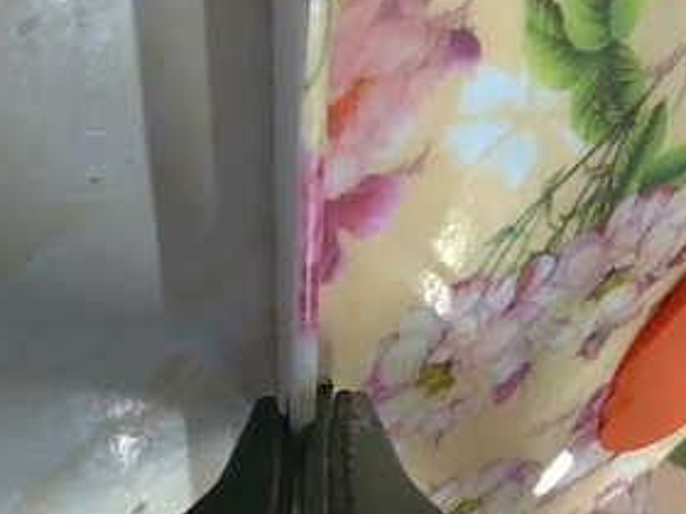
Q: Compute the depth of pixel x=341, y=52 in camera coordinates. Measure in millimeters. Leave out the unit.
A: 115
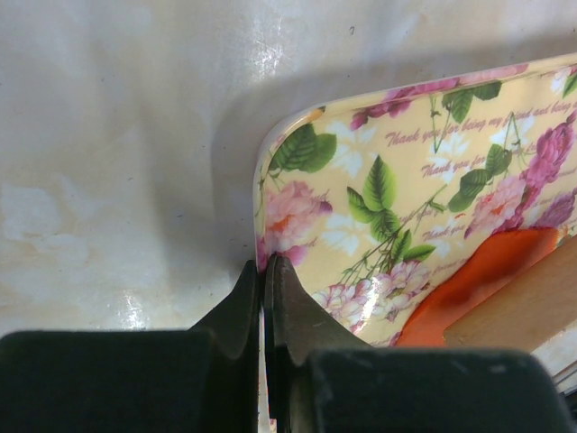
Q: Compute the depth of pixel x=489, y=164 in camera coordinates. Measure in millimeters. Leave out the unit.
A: 174
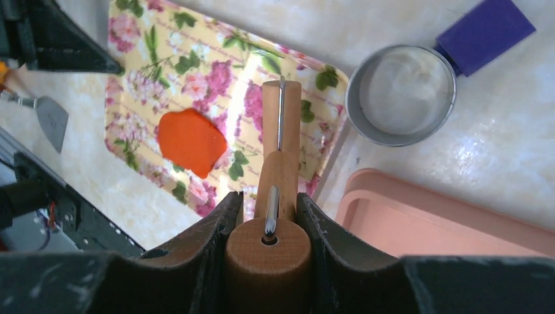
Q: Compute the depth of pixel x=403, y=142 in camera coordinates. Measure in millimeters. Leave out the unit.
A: 213
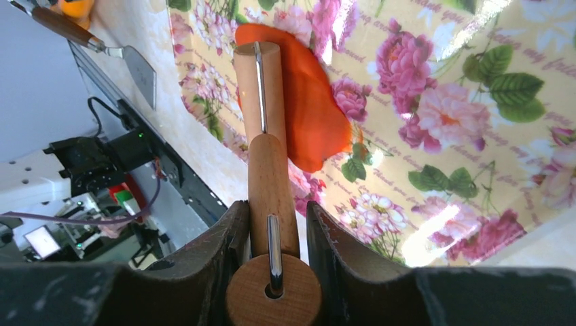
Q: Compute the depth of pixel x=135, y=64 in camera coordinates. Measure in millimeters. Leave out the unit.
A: 415
